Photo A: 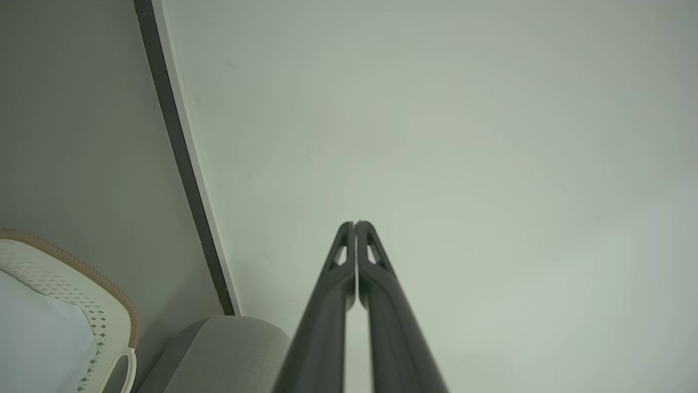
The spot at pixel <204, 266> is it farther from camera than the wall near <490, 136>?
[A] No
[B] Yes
[B] Yes
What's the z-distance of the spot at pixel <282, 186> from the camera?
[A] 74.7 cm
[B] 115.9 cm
[A] 74.7 cm
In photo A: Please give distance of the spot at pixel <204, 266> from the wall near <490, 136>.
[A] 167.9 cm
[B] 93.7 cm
[B] 93.7 cm
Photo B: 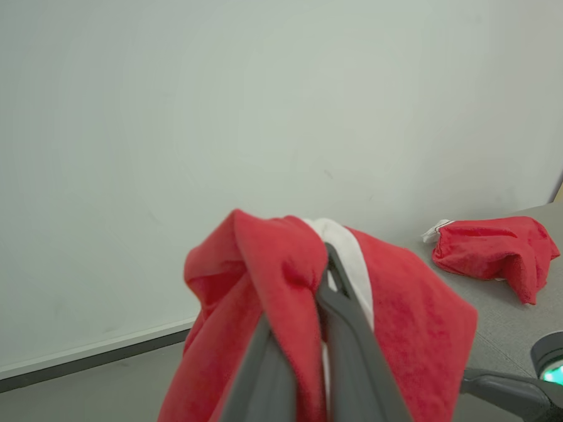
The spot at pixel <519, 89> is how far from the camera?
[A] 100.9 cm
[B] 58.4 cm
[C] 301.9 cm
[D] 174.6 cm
[A] 100.9 cm
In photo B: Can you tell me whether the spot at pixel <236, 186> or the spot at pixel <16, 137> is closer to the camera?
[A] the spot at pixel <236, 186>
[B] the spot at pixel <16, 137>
[B] the spot at pixel <16, 137>
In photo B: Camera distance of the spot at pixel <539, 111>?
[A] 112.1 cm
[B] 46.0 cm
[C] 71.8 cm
[A] 112.1 cm
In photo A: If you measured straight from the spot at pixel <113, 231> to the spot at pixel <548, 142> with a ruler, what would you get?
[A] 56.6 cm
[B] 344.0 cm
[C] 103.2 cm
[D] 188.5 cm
[C] 103.2 cm
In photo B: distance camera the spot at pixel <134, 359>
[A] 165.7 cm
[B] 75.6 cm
[B] 75.6 cm
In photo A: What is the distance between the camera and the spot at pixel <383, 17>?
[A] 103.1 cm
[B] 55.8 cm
[B] 55.8 cm
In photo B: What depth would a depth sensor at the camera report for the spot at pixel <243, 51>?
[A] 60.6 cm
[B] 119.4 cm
[A] 60.6 cm
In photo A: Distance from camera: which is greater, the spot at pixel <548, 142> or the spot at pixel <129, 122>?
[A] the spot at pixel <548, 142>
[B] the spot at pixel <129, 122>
[A] the spot at pixel <548, 142>
